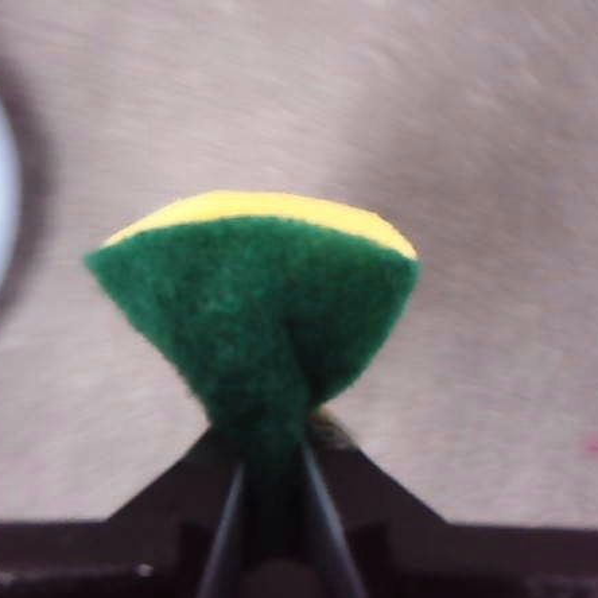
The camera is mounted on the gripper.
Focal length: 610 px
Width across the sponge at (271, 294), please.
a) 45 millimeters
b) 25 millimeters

a) 45 millimeters

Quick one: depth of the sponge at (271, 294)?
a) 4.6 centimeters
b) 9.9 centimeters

b) 9.9 centimeters

